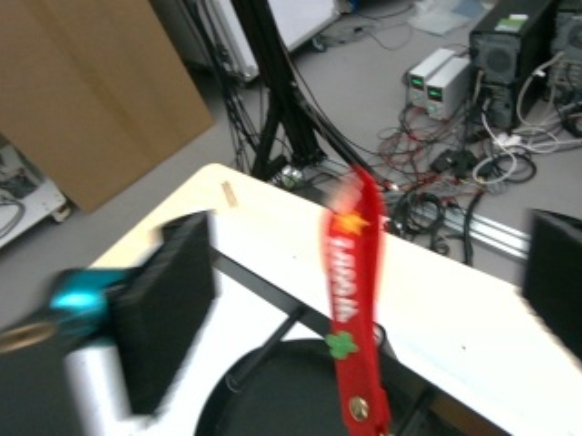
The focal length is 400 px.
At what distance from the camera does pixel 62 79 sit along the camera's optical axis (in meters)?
1.551

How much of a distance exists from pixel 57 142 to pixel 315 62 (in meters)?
1.267

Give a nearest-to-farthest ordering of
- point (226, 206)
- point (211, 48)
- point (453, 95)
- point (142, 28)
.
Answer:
point (226, 206) → point (211, 48) → point (453, 95) → point (142, 28)

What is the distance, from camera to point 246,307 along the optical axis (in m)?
0.413

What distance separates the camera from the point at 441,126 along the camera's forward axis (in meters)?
1.441

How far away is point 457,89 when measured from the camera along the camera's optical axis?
4.564ft

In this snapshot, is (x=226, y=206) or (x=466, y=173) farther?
(x=466, y=173)

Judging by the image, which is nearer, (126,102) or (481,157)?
(481,157)

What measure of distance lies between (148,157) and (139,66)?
39.8cm

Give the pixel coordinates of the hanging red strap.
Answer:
(350, 298)

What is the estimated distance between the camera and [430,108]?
1.464 meters

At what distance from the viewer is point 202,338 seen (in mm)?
406

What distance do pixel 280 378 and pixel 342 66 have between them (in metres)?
1.894

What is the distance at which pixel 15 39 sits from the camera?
1.422 meters

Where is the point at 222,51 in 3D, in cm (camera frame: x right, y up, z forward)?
(-32.3, 80.1, 193.2)

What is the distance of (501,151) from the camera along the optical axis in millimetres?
1233

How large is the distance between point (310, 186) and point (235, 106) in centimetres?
44.2

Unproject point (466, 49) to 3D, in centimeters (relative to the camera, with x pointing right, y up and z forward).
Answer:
(71.5, 68.7, 154.4)
